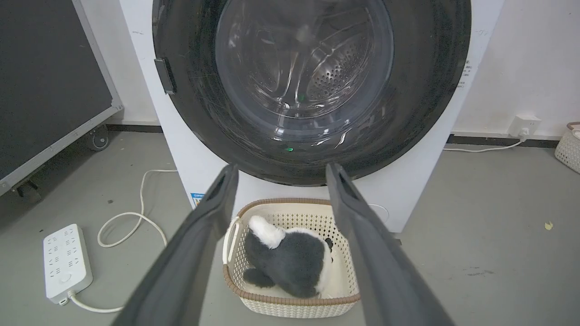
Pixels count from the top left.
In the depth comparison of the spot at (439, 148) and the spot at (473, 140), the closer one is the spot at (439, 148).
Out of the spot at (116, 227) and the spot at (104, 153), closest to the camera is the spot at (116, 227).
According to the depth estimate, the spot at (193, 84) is 403 millimetres from the camera.
